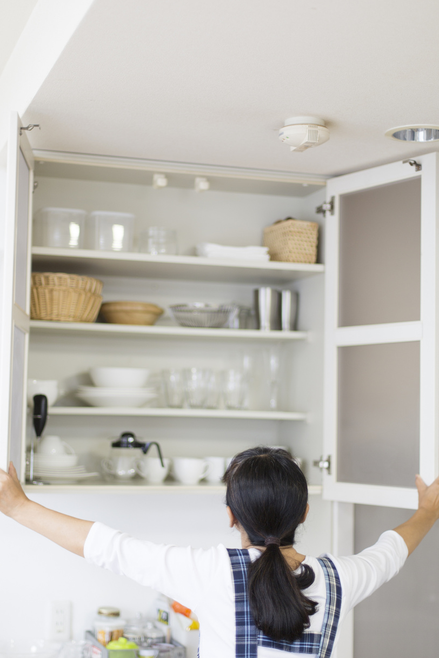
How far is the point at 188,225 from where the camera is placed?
3023 millimetres

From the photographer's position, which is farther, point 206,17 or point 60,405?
point 60,405

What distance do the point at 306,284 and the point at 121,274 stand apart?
2.30ft

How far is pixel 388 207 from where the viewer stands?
101 inches

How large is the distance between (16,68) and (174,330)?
971 millimetres

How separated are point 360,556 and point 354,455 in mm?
834

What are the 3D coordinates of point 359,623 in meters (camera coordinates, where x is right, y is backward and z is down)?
(0.50, -2.72, 1.05)

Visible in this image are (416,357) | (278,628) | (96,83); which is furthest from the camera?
(416,357)

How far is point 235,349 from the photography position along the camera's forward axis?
3054 mm

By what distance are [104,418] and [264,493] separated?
56.2 inches

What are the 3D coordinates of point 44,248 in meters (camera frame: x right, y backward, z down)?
(-0.58, -2.56, -0.27)

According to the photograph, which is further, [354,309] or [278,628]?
[354,309]

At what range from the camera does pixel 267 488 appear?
1.55m

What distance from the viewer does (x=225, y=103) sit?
2.07 m

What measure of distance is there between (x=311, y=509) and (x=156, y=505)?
22.9 inches

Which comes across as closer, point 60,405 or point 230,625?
point 230,625

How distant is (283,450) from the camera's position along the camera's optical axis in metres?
1.65

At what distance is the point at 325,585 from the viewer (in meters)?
1.58

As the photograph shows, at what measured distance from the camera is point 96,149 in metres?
2.53

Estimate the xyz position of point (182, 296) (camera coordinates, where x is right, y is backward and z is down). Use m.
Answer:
(-0.14, -3.02, -0.13)

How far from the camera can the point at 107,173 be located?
2.74m

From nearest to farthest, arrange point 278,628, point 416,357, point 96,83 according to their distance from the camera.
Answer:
point 278,628, point 96,83, point 416,357

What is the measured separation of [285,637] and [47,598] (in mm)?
1478
